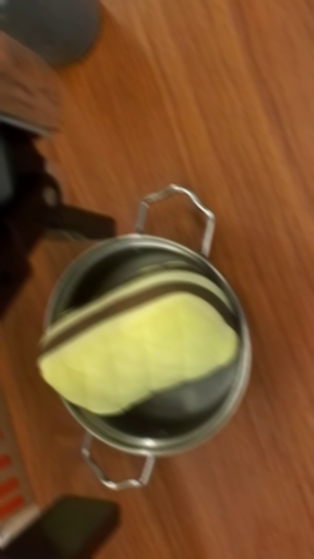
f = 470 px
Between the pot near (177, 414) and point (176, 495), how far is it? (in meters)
0.058
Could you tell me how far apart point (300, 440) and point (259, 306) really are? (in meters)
0.067
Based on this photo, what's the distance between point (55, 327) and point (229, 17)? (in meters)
0.174
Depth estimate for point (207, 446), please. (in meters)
0.247
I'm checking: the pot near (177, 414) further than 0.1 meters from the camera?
Yes.
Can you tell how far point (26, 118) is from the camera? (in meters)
0.104
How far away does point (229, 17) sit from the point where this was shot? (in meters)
0.235
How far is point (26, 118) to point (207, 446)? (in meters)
0.196
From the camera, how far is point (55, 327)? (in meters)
0.227
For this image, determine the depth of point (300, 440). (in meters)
0.229
